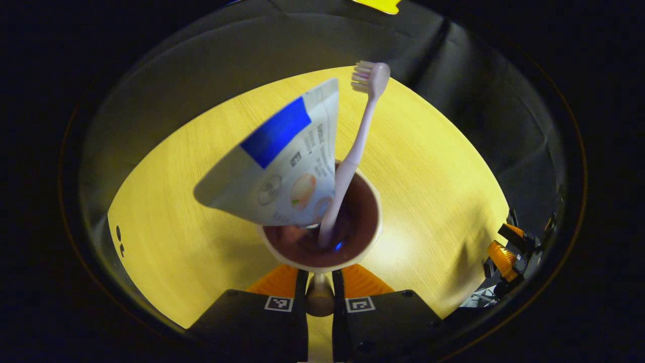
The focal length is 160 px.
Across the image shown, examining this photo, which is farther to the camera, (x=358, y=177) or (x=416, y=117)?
(x=416, y=117)

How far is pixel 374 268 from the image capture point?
0.182 metres

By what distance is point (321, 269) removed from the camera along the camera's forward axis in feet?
0.284

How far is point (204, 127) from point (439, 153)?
49.5 cm

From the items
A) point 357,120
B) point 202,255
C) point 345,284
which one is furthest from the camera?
point 357,120

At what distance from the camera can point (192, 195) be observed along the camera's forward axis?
0.199 m

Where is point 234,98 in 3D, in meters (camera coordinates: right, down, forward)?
(-0.199, -0.226, 0.278)

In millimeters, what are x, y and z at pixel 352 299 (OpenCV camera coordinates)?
(16, 67, 62)

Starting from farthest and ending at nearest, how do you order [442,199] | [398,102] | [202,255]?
[398,102] > [442,199] > [202,255]

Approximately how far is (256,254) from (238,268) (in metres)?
0.039

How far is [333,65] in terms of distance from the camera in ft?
1.081

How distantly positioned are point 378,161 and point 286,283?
0.752 ft

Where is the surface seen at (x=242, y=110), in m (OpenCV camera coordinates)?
(-0.161, -0.173, 0.267)

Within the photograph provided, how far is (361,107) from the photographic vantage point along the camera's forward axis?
11.45 inches

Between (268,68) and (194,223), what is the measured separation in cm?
36.5

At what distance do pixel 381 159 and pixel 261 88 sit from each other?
31.7 centimetres

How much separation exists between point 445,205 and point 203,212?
399 millimetres

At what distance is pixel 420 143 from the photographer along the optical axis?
10.82 inches

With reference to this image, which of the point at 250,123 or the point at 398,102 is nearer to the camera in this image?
the point at 250,123

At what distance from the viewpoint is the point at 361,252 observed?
88 millimetres

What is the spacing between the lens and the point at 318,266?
0.290 feet

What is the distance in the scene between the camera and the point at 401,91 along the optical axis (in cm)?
34.6

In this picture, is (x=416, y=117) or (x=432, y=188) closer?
(x=432, y=188)
